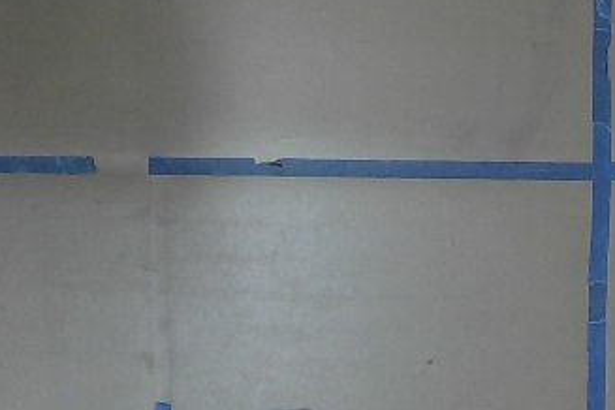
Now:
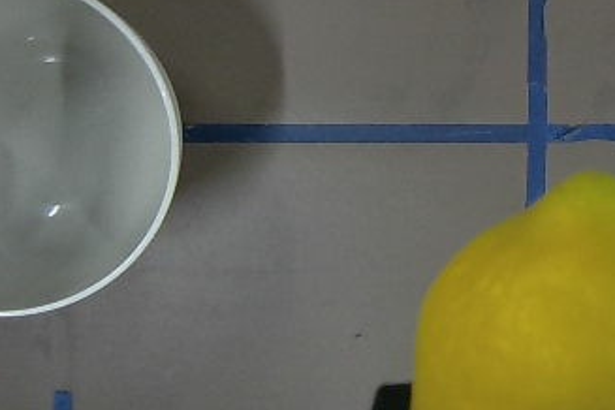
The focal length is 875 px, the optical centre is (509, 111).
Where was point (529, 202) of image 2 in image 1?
[594, 237]
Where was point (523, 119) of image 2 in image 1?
[588, 157]
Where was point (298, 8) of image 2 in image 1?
[377, 52]
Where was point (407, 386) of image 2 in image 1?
on the gripper
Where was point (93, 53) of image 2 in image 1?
[195, 94]
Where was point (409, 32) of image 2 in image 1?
[479, 74]
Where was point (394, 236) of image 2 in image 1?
[464, 267]
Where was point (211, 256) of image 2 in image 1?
[296, 282]
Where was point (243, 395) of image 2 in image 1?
out of view
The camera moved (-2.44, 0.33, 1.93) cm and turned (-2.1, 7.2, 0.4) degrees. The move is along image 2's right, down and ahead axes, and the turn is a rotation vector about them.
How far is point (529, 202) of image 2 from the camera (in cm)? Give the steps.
In image 1: (594, 237)
Lens distortion: small
With the camera's turn undone = (594, 237) rotated by (2.1, -7.2, -0.4) degrees = (484, 204)
Shift in x = 484 - 529 = -45 px
Pixels from centre = 484 - 509 = -25 px
Depth = (focal length * move right - pixels from centre * move ahead) / shift = (875 * (-2.44) - (-25) * 1.93) / (-45) = (-2135 - (-48.25)) / (-45) = -2086.75 / (-45) = 46.4 cm
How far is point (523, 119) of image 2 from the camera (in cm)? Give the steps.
In image 1: (588, 157)
Lens distortion: small
With the camera's turn undone = (588, 157) rotated by (2.1, -7.2, -0.4) degrees = (478, 125)
Shift in x = 478 - 523 = -45 px
Pixels from centre = 478 - 509 = -31 px
Depth = (focal length * move right - pixels from centre * move ahead) / shift = (875 * (-2.44) - (-31) * 1.93) / (-45) = (-2135 - (-59.83)) / (-45) = -2075.17 / (-45) = 46.1 cm
